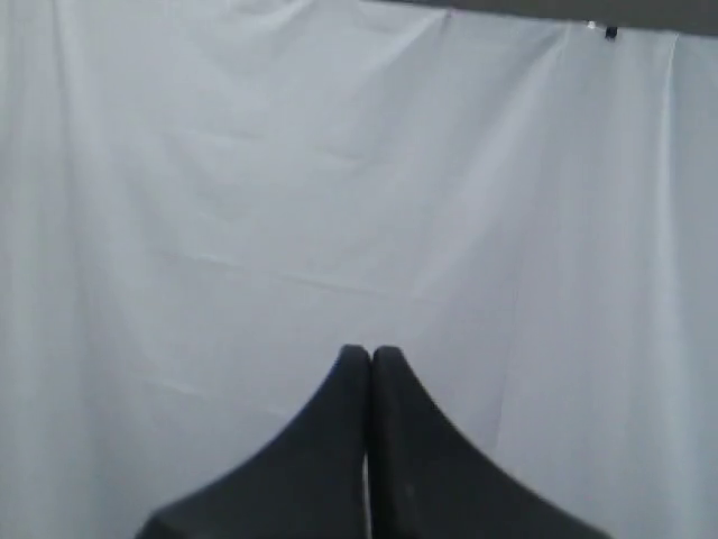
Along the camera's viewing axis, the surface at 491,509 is 0.061 meters out.
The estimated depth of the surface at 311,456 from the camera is 0.073 meters.
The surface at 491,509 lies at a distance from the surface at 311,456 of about 0.024 meters.
